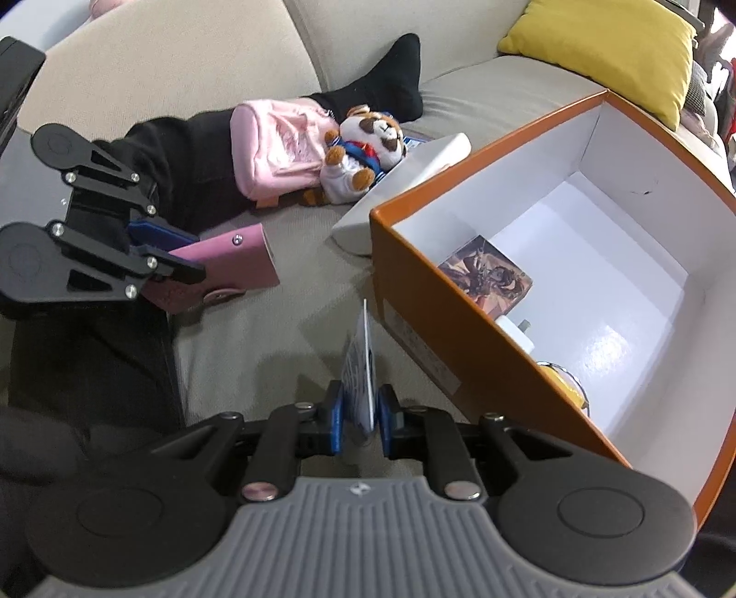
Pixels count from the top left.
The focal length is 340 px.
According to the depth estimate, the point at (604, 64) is 17.0 inches from the camera.
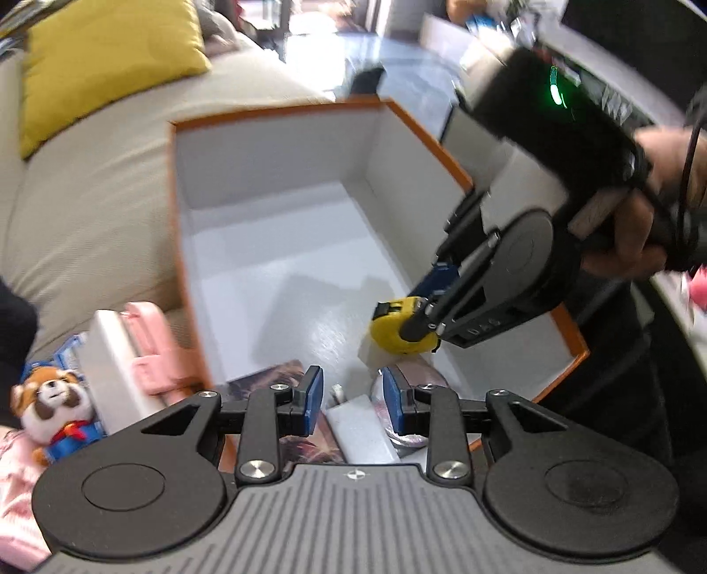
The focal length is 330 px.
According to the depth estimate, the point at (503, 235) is 5.3 inches from the camera.
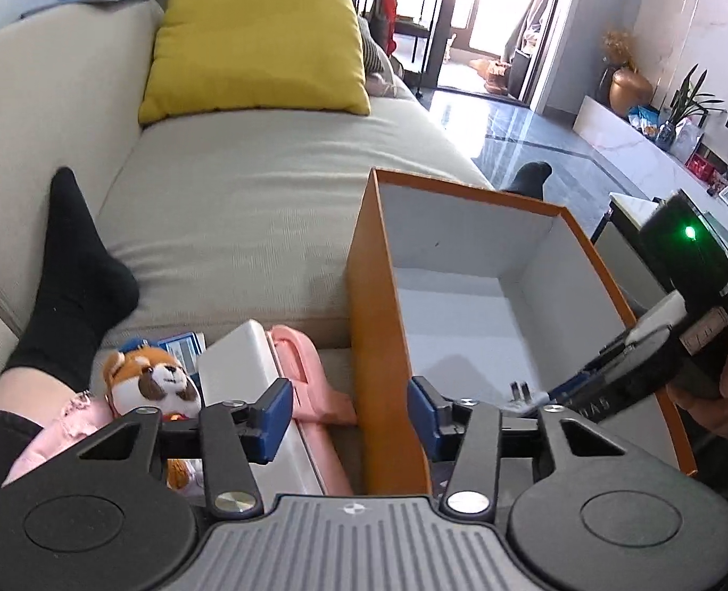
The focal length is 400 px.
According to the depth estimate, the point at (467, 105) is 91.4 inches from the camera.
